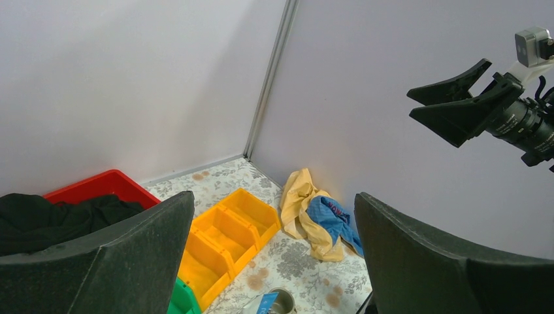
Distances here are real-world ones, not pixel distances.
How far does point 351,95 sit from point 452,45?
0.998ft

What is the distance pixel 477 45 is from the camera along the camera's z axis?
695mm

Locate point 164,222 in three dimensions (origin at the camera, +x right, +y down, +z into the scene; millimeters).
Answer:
(-45, 25, 111)

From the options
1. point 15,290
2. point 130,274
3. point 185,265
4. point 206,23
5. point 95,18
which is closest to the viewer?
point 15,290

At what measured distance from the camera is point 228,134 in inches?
44.20

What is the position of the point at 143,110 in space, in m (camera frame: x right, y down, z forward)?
(-0.381, -0.141, 0.789)

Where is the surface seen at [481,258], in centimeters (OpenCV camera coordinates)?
(4.6, 2.2, 6.3)

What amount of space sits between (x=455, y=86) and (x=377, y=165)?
1.621 ft

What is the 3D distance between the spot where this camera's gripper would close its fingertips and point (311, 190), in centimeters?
89.1

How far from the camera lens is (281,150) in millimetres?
1165

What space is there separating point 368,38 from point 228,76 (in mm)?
467

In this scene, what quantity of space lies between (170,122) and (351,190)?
2.148 feet

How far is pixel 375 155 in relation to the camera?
92.1 cm

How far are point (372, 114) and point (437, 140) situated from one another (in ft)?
0.666

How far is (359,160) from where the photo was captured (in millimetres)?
959

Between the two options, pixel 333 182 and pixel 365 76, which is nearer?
pixel 365 76

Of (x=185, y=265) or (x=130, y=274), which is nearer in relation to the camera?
(x=130, y=274)

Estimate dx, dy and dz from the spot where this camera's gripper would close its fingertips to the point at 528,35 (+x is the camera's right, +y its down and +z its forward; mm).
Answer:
(325, -179, 209)

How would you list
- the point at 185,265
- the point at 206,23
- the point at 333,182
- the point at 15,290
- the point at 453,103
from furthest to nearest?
1. the point at 333,182
2. the point at 206,23
3. the point at 185,265
4. the point at 453,103
5. the point at 15,290

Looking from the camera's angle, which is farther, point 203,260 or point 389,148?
point 389,148

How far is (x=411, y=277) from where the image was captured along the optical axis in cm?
8.7

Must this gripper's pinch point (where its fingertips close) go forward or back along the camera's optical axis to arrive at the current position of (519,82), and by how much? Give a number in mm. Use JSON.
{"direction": "forward", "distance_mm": 214}

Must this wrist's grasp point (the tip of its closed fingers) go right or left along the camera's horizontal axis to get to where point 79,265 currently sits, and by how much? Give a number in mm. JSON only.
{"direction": "left", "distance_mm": 43}

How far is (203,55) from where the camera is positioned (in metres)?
0.839

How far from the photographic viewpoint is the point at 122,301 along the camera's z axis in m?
0.082

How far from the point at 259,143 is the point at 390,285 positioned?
44.88 inches

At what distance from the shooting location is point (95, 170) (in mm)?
779
